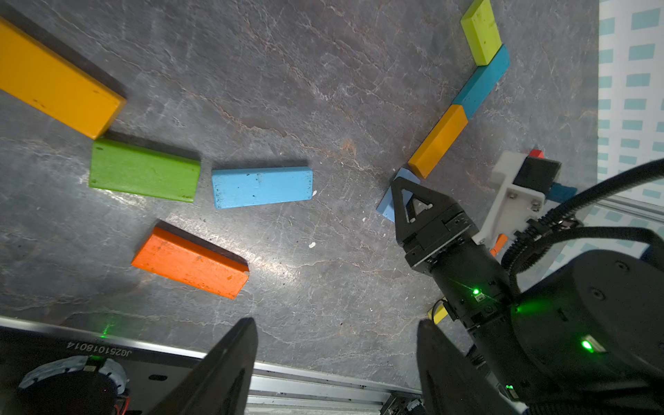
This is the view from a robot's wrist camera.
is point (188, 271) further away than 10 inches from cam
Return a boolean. False
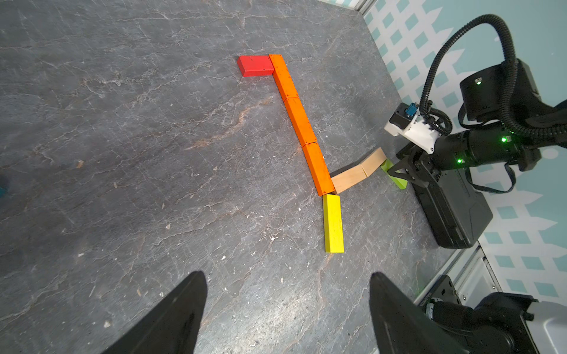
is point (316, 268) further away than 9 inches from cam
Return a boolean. True
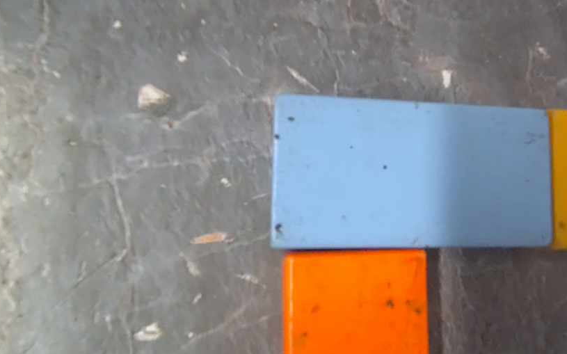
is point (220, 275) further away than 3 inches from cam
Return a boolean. True
